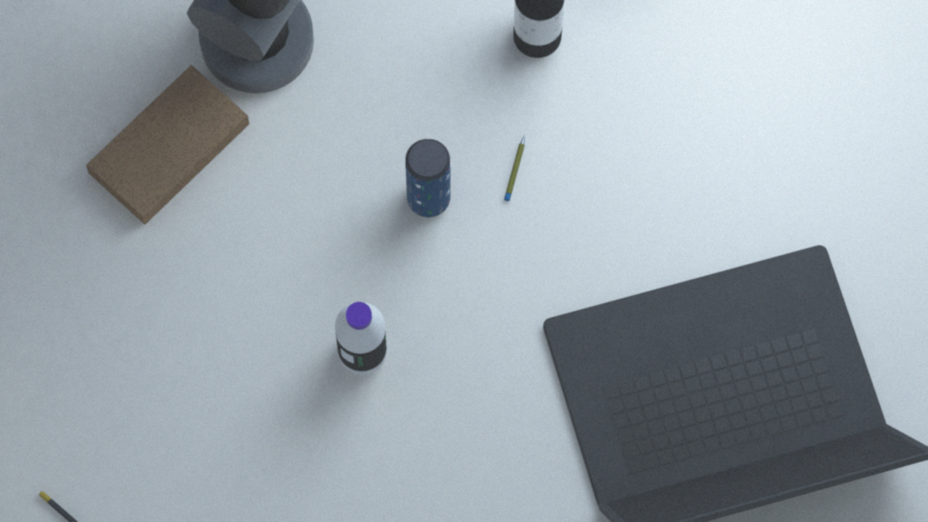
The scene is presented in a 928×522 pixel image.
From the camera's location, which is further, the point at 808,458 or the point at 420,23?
the point at 420,23

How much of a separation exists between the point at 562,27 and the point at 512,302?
1.142 ft

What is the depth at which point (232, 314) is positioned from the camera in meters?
3.774

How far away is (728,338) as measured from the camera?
375.2 centimetres

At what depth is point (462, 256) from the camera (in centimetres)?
379.8

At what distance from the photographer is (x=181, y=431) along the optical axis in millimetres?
3726

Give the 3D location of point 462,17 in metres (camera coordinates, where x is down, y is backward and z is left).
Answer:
(-0.301, -3.901, 0.001)

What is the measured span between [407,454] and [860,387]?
1.775 ft

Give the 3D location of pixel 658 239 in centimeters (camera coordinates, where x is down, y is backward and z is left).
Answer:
(-2.6, -380.6, -23.5)

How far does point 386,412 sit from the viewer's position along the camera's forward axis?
12.250 ft

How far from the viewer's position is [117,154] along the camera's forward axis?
3.808 meters

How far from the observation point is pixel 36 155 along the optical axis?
3840 millimetres

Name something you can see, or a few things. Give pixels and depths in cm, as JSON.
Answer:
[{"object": "can", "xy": [428, 177], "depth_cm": 369.0}, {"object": "laptop", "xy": [723, 393], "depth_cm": 372.9}]

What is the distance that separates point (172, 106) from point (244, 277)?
22.9 cm

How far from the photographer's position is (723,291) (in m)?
3.771

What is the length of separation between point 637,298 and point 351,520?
1.423 ft
